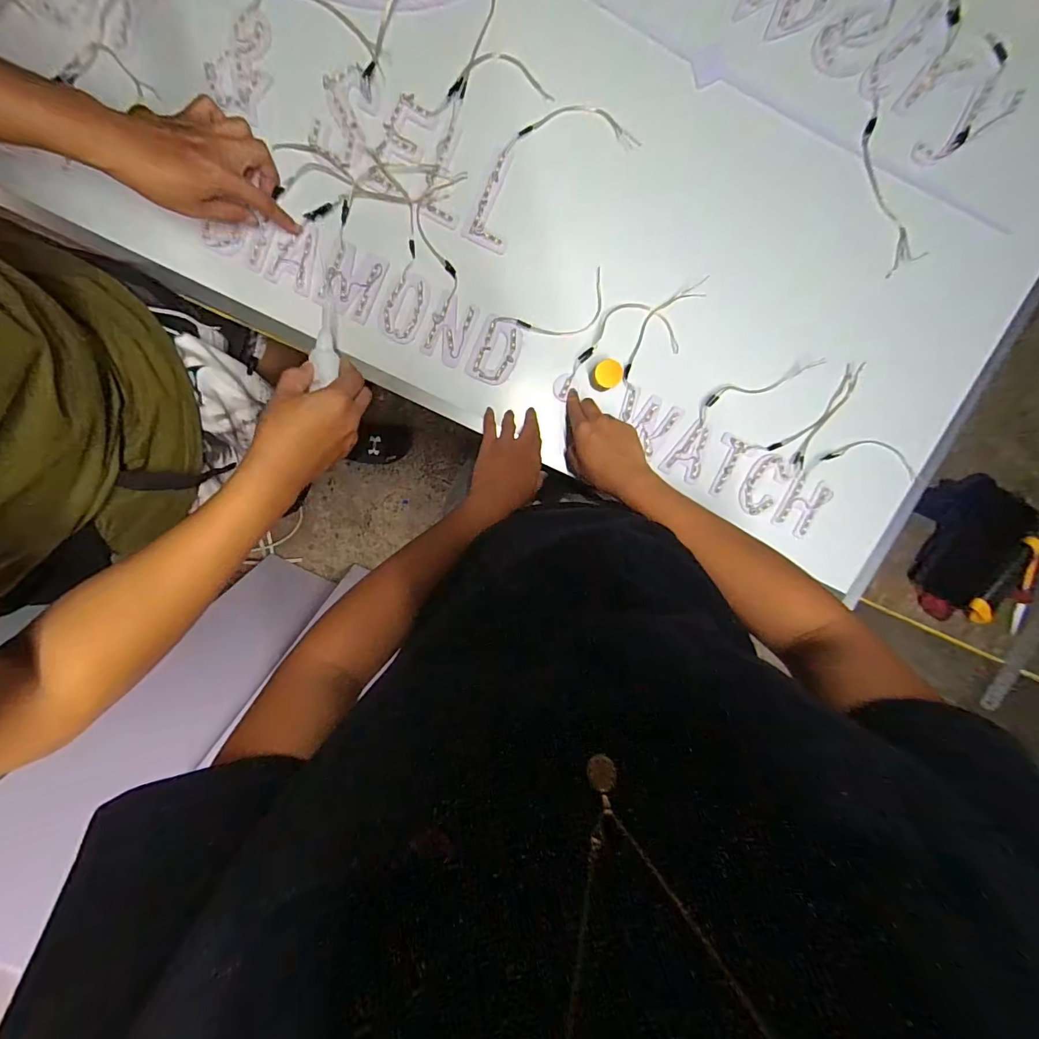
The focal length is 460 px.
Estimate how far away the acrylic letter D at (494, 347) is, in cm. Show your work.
Opposite edges: (511, 318), (484, 383)
True size: about 9.0 cm
Size in pixels = sqrt((511 - 484)^2 + (383 - 318)^2) = 70 px
Depth = focal length * true size / size in pixels = 460 * 9.0 / 70 = 59.1 cm
